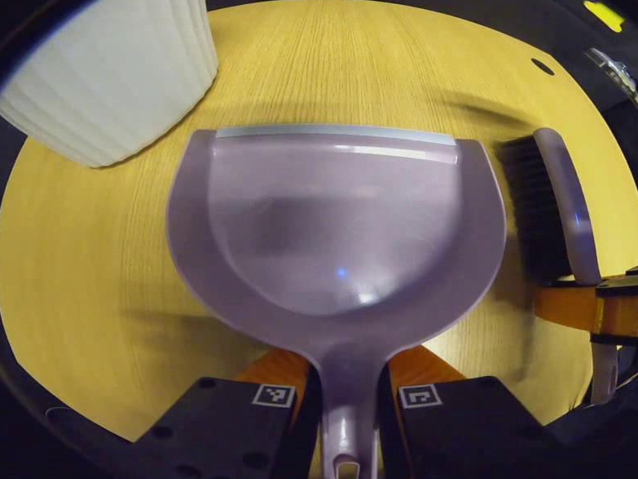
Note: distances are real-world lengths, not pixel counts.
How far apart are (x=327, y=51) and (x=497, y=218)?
231mm

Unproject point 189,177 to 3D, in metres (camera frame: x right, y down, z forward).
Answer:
(-0.082, -0.043, 0.144)

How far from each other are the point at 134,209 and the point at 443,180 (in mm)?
229

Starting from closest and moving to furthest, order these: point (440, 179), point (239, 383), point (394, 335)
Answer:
1. point (239, 383)
2. point (394, 335)
3. point (440, 179)

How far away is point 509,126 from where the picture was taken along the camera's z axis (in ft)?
0.591

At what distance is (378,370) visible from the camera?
0.328ft

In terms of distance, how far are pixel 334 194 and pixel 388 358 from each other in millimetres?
110

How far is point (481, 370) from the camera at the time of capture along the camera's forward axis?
141 mm

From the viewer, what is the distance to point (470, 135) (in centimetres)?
17.7

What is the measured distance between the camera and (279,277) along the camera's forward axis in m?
0.149

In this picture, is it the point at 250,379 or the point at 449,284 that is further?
the point at 449,284

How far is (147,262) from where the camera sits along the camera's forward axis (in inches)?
6.09

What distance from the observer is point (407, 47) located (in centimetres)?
19.9

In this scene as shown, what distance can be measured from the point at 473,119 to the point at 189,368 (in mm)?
318

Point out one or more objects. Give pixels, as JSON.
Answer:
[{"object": "white ribbed garbage bin", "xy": [110, 79]}, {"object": "wooden desktop", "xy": [94, 266]}]

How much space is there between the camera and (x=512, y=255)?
15.7 centimetres

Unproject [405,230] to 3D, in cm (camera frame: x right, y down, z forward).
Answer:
(5.3, -0.6, 15.5)
